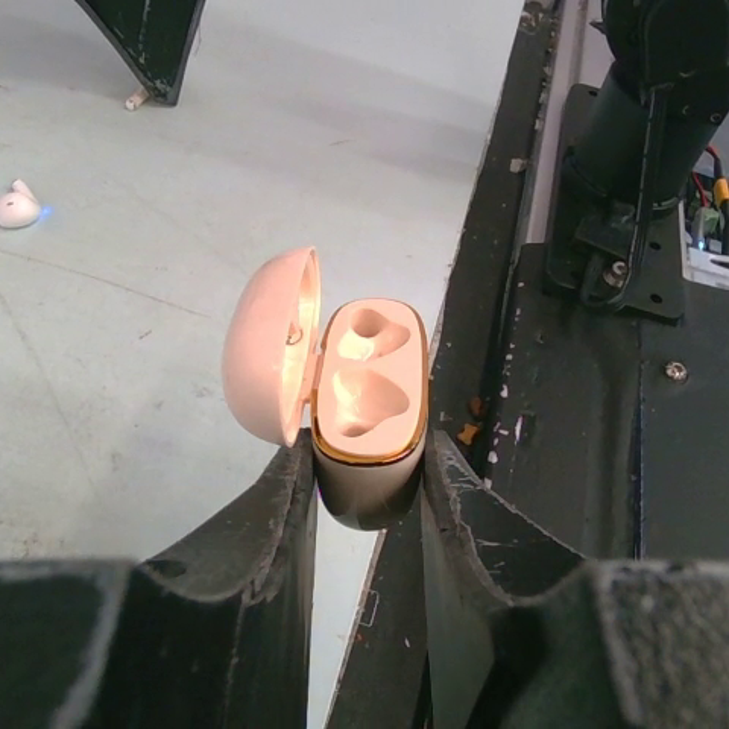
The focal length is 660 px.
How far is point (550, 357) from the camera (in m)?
0.292
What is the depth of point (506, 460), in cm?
25.6
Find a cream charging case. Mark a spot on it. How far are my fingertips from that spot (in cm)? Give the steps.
Where the fingertips would meet: at (376, 443), depth ≈ 14.9 cm
Cream charging case: at (357, 378), depth ≈ 13.4 cm
Forward = object depth - fingertip depth = 13.4 - 14.9 = -1.5 cm
Right of the fingertips ≈ -0.4 cm
Down from the fingertips ≈ -1.5 cm
Total distance = sqrt(forward^2 + right^2 + down^2) = sqrt((-1.5)^2 + (-0.4)^2 + (-1.5)^2) = 2.2 cm
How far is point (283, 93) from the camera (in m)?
0.393
